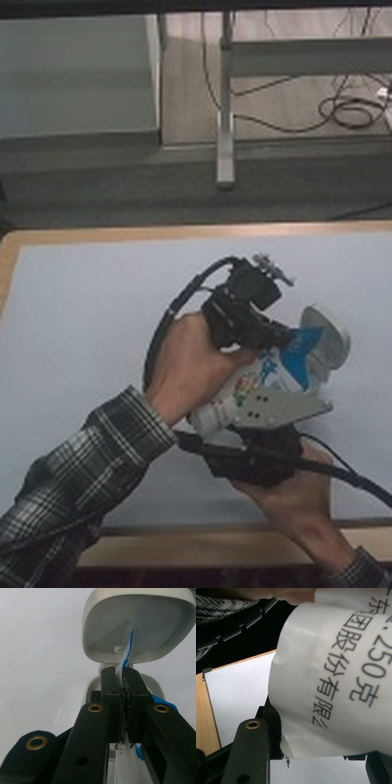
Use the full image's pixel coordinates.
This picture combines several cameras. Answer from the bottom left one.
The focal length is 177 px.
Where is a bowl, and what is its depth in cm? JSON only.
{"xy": [141, 625], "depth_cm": 12.2}
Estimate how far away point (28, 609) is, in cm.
28.2
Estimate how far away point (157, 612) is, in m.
0.11
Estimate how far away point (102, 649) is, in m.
0.14
